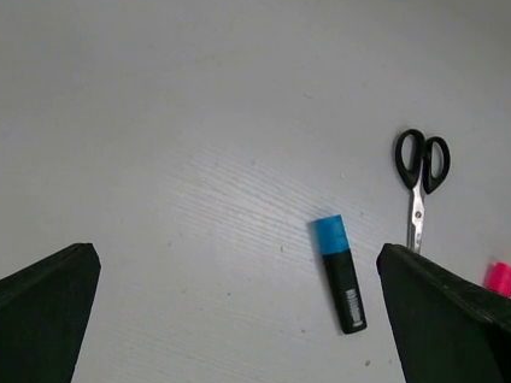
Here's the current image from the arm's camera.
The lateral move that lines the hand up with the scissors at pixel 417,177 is 16.8 cm right.
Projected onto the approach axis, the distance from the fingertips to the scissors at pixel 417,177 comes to 23.4 cm.
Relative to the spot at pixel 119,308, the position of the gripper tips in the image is higher.
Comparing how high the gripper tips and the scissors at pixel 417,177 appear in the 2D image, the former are lower.
